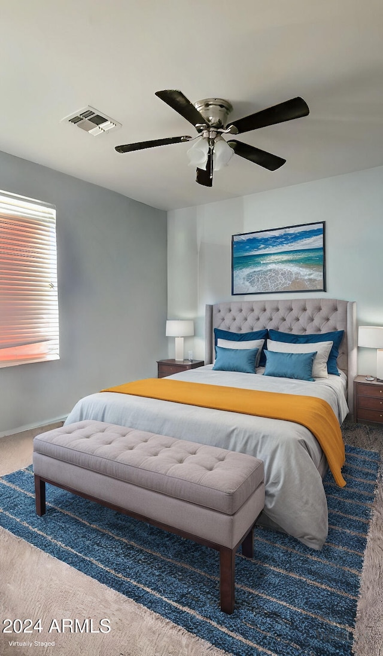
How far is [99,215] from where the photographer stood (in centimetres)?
436

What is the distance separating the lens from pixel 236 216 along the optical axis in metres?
4.82

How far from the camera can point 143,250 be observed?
504 centimetres

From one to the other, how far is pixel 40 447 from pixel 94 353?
2271mm

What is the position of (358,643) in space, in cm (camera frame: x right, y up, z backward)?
(61, -115, -132)

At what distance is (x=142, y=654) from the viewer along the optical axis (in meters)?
1.29

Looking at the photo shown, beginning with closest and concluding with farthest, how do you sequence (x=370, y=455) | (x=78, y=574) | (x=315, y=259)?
(x=78, y=574), (x=370, y=455), (x=315, y=259)

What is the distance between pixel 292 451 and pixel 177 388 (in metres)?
1.27

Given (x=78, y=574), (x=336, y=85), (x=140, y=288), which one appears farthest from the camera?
(x=140, y=288)

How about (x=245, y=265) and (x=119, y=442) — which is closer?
(x=119, y=442)

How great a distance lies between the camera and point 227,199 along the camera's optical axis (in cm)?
488

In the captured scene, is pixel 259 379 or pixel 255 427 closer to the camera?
pixel 255 427

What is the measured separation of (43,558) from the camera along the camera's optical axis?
1791mm

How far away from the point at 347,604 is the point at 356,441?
2.04 m

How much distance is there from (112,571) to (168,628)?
1.36 feet

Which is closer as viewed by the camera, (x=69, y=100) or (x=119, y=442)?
(x=119, y=442)

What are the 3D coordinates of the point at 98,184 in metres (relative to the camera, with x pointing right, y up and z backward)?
(-1.10, 1.70, -4.29)

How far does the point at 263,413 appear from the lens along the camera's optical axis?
227 cm

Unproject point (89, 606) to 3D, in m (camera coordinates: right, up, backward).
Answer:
(-0.42, -1.15, -1.50)

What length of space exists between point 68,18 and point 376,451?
3.67 m

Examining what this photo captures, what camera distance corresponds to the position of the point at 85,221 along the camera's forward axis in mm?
4203

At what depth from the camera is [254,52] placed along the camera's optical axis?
2.12 meters

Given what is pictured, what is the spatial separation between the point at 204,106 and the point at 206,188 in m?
1.82
